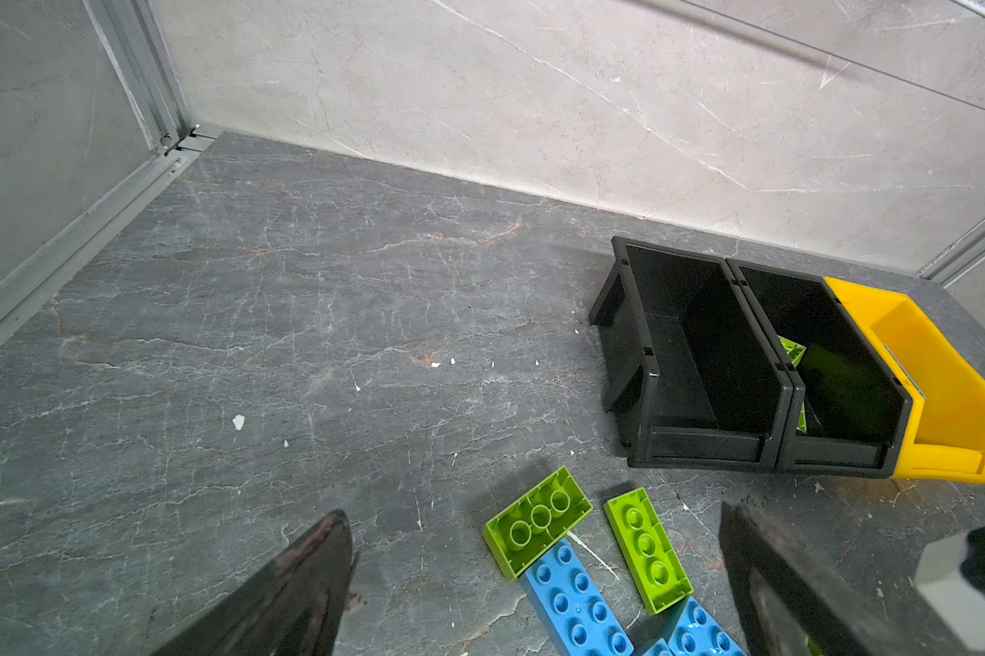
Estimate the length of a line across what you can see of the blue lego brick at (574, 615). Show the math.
Actual size ≈ 3.4 cm
Edges: (548, 632), (602, 598)
Size in pixels = sqrt((602 - 548)^2 + (632 - 598)^2) = 64 px
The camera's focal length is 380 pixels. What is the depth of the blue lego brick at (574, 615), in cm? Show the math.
Distance = focal length * actual size / size in pixels = 380 * 3.4 / 64 = 20.2 cm
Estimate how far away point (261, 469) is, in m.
0.234
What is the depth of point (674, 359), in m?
0.379
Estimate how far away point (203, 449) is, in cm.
23.4
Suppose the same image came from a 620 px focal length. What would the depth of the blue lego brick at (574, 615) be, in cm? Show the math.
Distance = focal length * actual size / size in pixels = 620 * 3.4 / 64 = 32.9 cm
